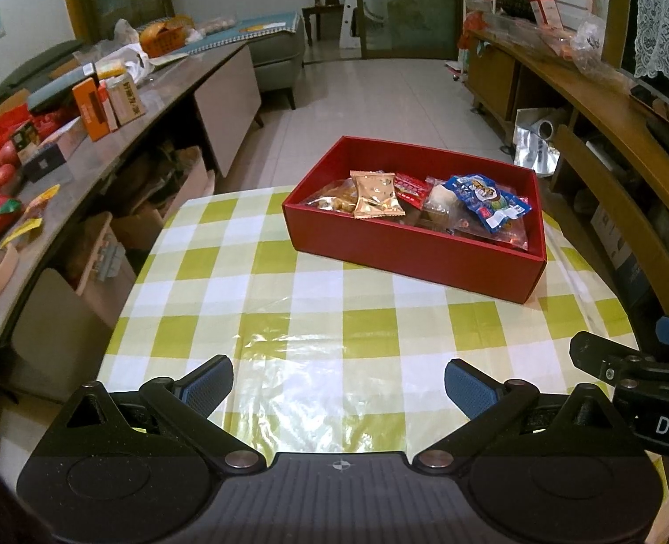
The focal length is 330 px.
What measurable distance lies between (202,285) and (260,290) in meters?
0.080

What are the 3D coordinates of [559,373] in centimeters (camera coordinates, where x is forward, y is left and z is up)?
(26.0, -22.3, -9.8)

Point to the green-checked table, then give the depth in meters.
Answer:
(271, 305), 0.356 meters

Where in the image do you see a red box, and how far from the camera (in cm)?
(386, 248), 34.0 cm

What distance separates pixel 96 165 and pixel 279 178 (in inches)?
25.63

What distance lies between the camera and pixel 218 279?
0.389 meters

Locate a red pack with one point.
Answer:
[410,188]

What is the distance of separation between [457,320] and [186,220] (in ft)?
1.365

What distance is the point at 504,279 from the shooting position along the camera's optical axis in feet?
0.988

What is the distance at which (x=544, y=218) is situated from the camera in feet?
1.476

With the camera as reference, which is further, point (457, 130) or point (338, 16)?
point (338, 16)

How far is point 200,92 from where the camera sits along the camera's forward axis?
67.3cm

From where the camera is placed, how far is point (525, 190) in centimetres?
39.2

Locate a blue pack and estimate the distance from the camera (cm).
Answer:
(485, 200), 32.6 cm

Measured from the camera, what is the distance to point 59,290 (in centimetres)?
29.0

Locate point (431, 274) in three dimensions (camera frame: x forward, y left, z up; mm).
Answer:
(340, -103, -2)

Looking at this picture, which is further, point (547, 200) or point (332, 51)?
point (332, 51)

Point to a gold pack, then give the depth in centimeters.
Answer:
[375, 193], 33.9 centimeters

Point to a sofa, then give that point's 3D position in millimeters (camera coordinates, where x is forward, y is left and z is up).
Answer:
(276,54), at (1136, 244, 903)

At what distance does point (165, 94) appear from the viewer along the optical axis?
24.14 inches

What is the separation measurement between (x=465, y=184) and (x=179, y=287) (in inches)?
14.44

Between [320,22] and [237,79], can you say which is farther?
[320,22]

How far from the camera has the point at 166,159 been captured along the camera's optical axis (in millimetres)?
683
